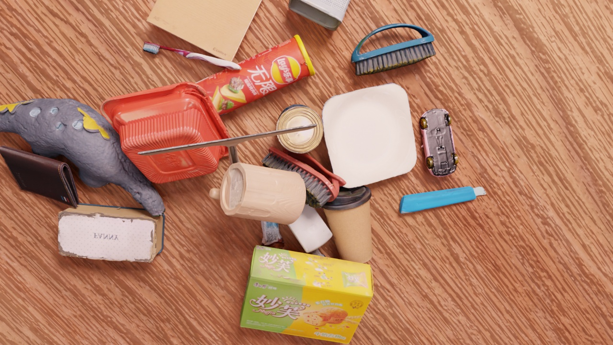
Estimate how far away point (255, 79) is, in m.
0.70
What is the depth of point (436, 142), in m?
0.77
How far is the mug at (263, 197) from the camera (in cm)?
67.8
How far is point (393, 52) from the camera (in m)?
0.72
